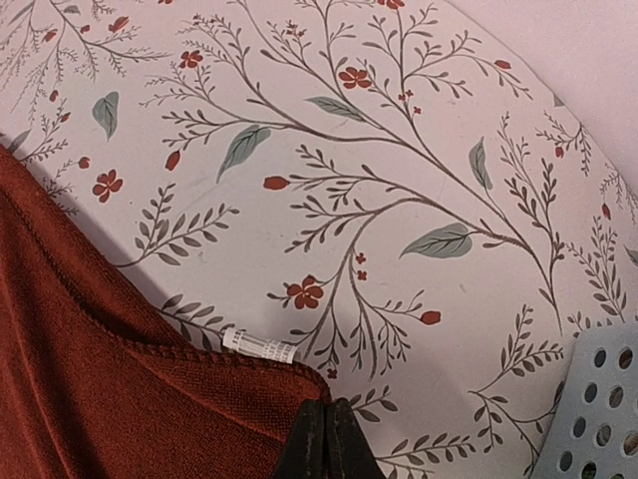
Q1. Check whether the distance from the camera to the spot at (534, 383) exceeds 20cm. Return JSON.
A1. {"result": false}

Q2. What is the depth value of the spot at (421, 419) (centimetres)? A rough figure will do. Return JSON.
A2. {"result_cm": 12}

Q3. Estimate the distance between the camera and the spot at (92, 333). In centimetres, please. A rough figure will do. Return JSON.
A3. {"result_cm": 12}

Q4. Not the pixel distance, the real one: how far is the spot at (92, 333) from the spot at (421, 419) (centimetres)? A rough figure will do. Return JSON.
A4. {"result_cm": 14}

Q5. Estimate the distance between the camera and the spot at (286, 404). In centimetres, please. A rough figure will do. Return JSON.
A5. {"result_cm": 11}

Q6. camera to the spot at (537, 312) distance pls
In centimetres, please. A rough figure will do. Return JSON.
A6. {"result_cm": 13}

